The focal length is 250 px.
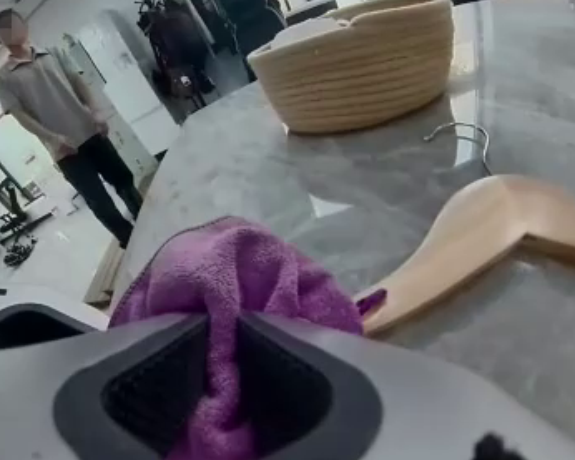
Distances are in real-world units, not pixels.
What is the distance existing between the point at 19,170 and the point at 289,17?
4.811 meters

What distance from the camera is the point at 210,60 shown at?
7.269ft

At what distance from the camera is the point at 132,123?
231.3 cm

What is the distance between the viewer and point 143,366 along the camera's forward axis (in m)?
0.069

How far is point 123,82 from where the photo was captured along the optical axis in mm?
1969

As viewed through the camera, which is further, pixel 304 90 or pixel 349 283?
pixel 304 90

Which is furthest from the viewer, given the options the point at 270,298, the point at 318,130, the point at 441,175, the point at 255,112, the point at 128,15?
the point at 128,15

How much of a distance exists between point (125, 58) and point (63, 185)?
2444 mm

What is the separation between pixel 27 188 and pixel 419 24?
5493mm

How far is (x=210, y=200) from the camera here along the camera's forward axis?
24.0 cm

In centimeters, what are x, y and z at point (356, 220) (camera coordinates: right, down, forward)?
(4.6, -0.6, 17.0)

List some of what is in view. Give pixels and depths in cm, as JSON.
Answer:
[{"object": "round ribbed basket", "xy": [359, 65], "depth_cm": 18.2}, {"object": "purple cloth", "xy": [235, 271], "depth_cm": 10.9}]

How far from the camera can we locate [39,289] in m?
0.113

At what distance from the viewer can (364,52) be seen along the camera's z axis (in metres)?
0.173

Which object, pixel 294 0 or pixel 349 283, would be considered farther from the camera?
pixel 294 0

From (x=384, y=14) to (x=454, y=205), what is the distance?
14.5 cm

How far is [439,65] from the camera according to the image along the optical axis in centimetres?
19.2

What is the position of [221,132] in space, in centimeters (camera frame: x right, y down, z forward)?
(-9.7, -15.1, 35.6)
